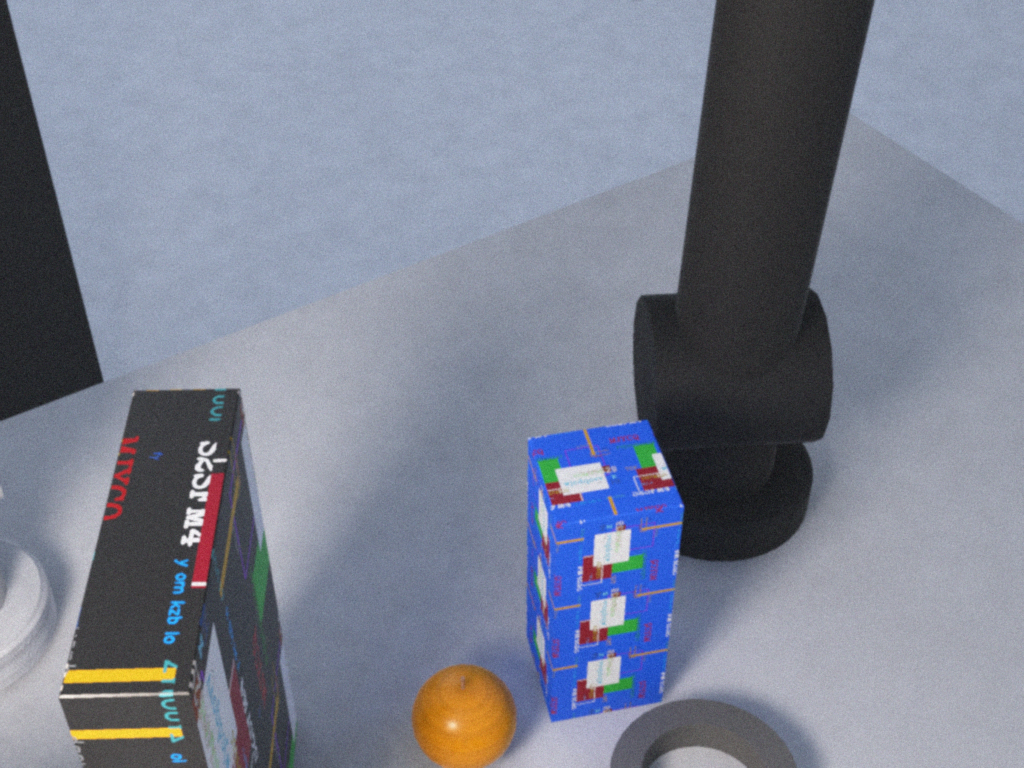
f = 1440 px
A string stretched from the point at (901, 473) to the box at (181, 602) would measure 63.2 cm.
Looking through the camera, the box at (181, 602) is about 61.9 cm away.
Depth-wise, of the point at (689, 462) and the point at (115, 676), the nearer is the point at (115, 676).
From the lens, the point at (681, 567) is about 101.0 cm away.
The 3D distance between the point at (206, 200) and the point at (689, 462) comes to 211.4 cm.
Checking the point at (901, 473) against the point at (206, 200), the one with less depth is the point at (901, 473).
